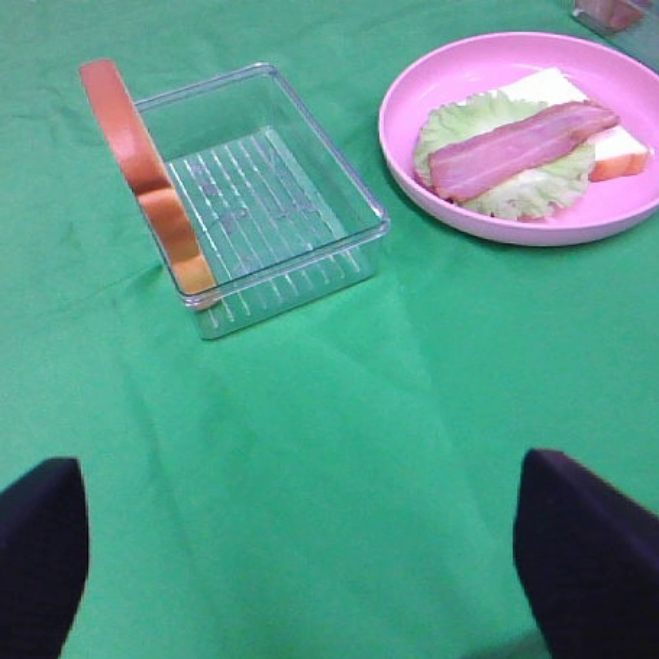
The hand-frame displacement from the fingertips to the toy bread slice at 622,155 is 222 mm to the right, 2 mm up and 384 mm forward.
Measured at the fingertips, my distance to the strip at 467,167 is 384 mm.
